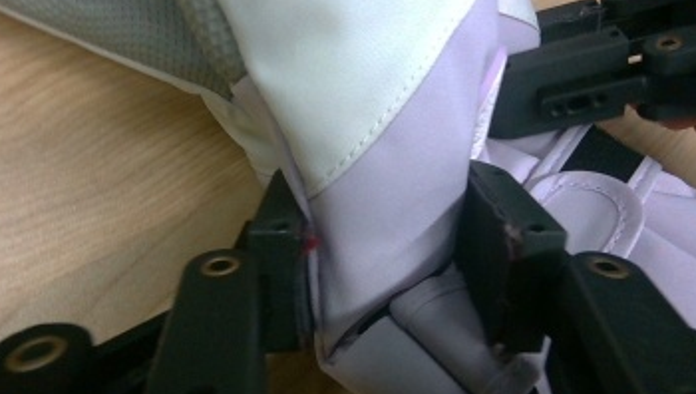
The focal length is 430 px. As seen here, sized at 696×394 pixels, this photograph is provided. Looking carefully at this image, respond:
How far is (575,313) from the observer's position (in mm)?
62

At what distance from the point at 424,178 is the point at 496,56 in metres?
0.04

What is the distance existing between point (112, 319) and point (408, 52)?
85mm

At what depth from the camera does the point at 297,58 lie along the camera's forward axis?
0.213 feet

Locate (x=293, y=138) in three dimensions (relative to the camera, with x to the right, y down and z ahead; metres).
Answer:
(-0.009, -0.010, 0.070)

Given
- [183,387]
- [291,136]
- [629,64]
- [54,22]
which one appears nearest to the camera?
[183,387]

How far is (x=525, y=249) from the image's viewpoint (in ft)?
0.23

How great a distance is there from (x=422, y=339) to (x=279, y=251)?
0.03 metres

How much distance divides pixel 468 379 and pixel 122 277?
0.258ft

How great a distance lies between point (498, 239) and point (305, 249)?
0.03 m

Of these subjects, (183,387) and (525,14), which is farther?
(525,14)

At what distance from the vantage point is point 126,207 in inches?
4.18

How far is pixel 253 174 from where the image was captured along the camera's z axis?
0.401ft

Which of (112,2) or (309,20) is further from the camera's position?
(112,2)

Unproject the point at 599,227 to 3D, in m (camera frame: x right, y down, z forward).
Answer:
(0.058, 0.007, 0.099)

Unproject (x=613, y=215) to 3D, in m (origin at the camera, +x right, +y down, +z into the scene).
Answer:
(0.062, 0.004, 0.100)

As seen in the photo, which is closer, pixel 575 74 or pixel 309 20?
pixel 309 20

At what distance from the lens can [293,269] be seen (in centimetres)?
7.2

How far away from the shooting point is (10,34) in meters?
0.11

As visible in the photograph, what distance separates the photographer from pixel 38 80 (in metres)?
0.11

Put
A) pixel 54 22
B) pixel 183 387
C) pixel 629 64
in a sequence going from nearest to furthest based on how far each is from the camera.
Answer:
pixel 183 387
pixel 54 22
pixel 629 64

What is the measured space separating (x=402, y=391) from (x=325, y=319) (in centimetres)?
2.0

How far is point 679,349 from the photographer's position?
0.05 meters
